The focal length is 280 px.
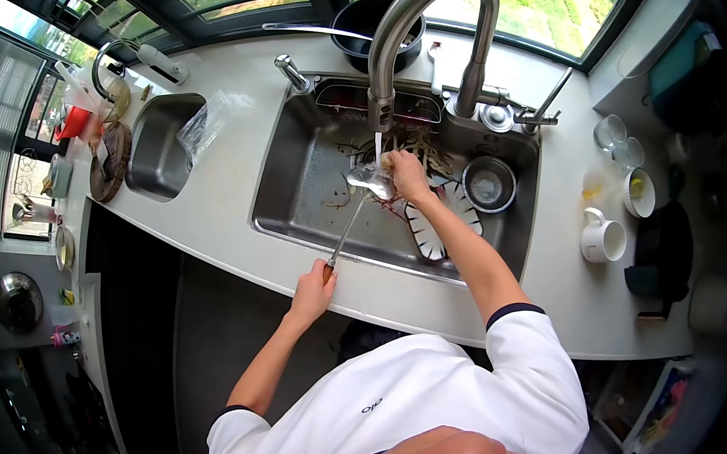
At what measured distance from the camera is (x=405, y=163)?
0.55 metres

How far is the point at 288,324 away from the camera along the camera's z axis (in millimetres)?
452

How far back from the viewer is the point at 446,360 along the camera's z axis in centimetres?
29.7

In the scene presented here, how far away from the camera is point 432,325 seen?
0.55 m

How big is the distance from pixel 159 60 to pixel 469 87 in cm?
85.5

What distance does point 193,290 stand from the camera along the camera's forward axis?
207.1 centimetres

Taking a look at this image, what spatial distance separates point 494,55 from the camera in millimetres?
473

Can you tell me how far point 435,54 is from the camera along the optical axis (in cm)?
53.8

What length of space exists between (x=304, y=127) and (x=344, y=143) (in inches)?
5.16

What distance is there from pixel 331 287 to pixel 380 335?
0.471 feet

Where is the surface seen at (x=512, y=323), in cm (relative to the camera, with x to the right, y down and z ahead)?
(17.3, 11.3, 27.4)

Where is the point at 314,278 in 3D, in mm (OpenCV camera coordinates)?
(-89, 94, 497)

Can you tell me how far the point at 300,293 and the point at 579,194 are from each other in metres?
0.62

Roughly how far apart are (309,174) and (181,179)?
1.844 ft

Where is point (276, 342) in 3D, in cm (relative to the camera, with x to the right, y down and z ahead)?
(-14.7, 20.2, 43.1)

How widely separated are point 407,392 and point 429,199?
1.162 feet

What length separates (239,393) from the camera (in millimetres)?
365

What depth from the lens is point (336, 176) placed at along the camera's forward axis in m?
0.81
